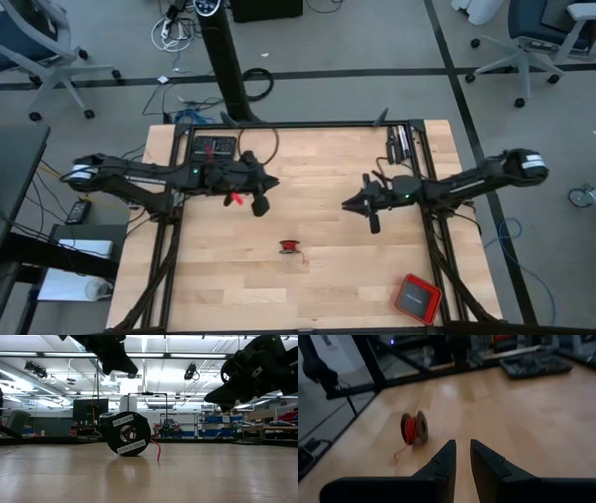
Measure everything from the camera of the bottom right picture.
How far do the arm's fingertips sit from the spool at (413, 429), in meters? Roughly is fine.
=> 0.20 meters
